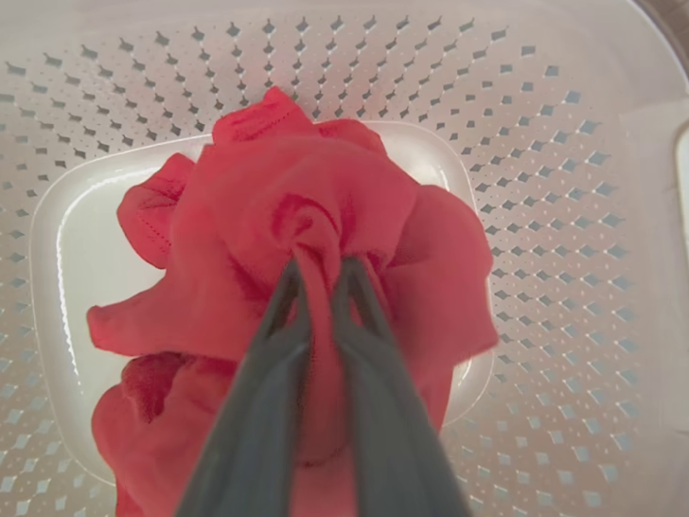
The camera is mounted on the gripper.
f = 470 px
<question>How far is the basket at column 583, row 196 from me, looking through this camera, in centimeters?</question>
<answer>22.5cm</answer>
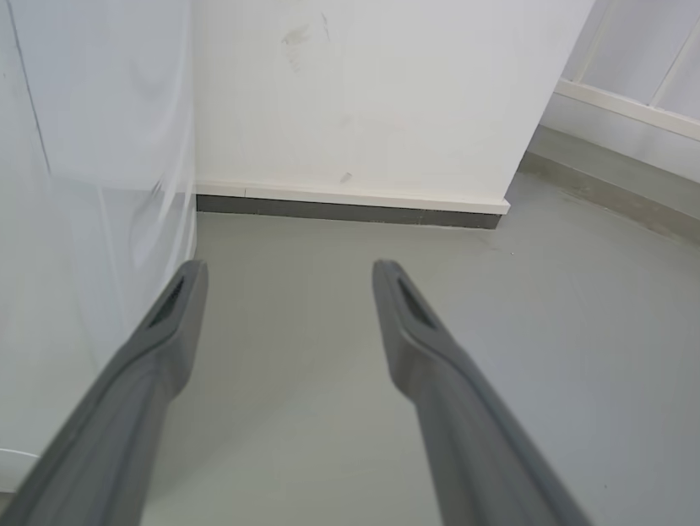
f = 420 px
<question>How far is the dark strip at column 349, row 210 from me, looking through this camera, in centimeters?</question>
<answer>93.5cm</answer>
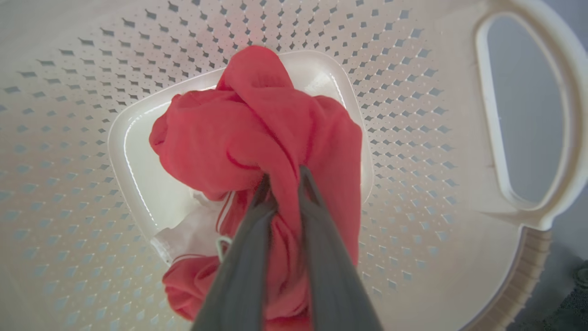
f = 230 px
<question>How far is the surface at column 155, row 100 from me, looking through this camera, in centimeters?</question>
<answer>21.5cm</answer>
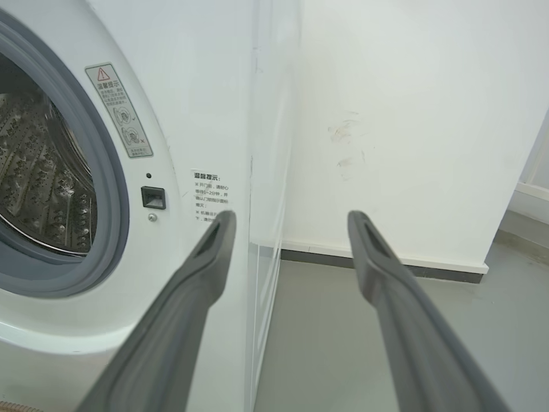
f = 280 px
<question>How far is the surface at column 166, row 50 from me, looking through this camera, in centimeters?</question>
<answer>20.8cm</answer>
